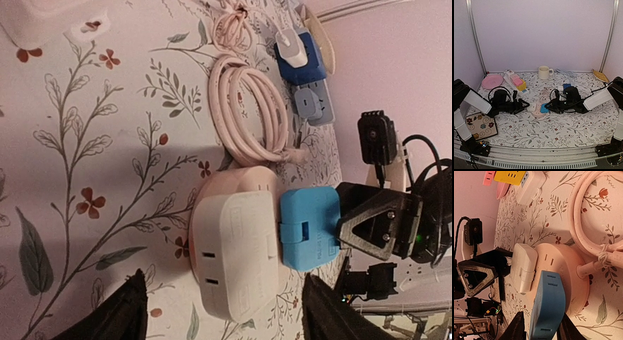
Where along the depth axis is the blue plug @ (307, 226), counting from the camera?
16.9 cm
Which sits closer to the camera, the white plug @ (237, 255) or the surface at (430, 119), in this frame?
The white plug @ (237, 255)
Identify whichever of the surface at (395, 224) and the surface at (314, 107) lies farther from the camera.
The surface at (314, 107)
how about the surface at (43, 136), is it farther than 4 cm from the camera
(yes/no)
Yes
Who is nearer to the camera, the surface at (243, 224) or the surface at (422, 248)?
The surface at (243, 224)
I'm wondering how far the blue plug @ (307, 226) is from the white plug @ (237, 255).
7.8 cm
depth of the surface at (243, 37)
24.7 cm
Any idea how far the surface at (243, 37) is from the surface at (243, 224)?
21.7 cm
